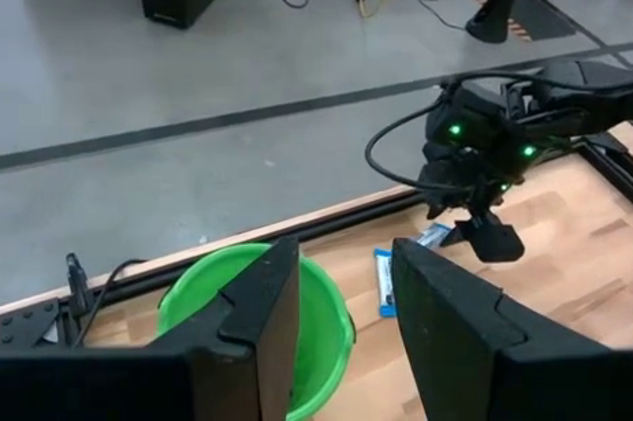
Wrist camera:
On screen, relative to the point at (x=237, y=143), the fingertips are lower.
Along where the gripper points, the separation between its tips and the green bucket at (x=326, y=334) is 25 cm.
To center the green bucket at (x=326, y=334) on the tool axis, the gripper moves 1 cm right and 23 cm down.
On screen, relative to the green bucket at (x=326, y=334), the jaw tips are higher.
